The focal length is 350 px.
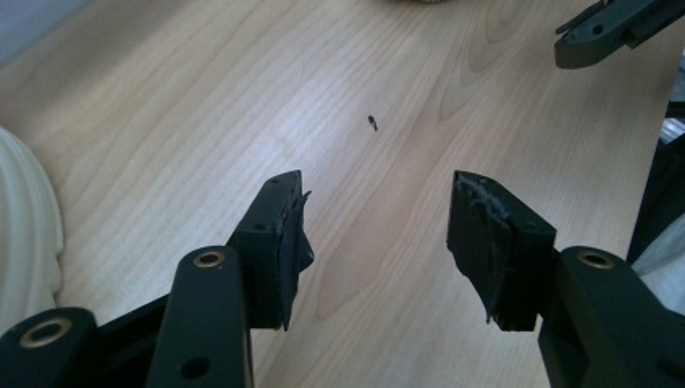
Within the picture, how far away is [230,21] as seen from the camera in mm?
198

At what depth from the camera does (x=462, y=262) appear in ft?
0.320

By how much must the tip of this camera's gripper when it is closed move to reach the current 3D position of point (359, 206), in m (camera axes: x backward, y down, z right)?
(-0.062, 0.000, -0.001)

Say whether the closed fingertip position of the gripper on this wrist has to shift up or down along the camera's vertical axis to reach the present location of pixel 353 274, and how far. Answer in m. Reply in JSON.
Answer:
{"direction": "down", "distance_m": 0.031}

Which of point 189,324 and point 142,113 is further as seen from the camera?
point 142,113

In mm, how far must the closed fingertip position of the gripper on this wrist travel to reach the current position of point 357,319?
66

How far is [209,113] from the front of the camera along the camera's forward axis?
17.7 centimetres

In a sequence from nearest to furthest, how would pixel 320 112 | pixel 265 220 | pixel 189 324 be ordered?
pixel 189 324 < pixel 265 220 < pixel 320 112

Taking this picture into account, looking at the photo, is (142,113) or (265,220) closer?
(265,220)

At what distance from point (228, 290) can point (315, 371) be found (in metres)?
0.100

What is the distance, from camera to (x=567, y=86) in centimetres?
23.0

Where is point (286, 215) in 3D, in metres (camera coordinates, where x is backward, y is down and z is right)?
(-0.085, 0.006, -0.013)

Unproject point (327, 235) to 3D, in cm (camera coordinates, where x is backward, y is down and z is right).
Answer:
(-16.6, 2.0, -0.6)

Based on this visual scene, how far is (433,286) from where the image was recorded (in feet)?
0.548

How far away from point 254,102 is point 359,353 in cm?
13.2

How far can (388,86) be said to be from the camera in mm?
202

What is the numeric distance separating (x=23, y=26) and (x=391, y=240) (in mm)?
206

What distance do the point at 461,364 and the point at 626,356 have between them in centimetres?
12.3

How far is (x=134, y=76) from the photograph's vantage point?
17.6 cm

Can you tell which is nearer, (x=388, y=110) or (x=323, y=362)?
(x=323, y=362)

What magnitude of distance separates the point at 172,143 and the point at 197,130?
1.4 cm

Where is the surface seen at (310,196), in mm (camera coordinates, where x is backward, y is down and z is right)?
(-171, 2, -15)

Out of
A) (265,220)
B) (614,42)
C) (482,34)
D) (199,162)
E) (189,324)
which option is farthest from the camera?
(482,34)

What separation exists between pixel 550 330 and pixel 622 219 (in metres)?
0.177

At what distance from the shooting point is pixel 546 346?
0.074m

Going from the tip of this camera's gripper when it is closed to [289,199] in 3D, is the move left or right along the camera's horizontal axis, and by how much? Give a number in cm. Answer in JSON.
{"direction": "left", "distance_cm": 2.4}

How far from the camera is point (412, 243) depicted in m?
0.173
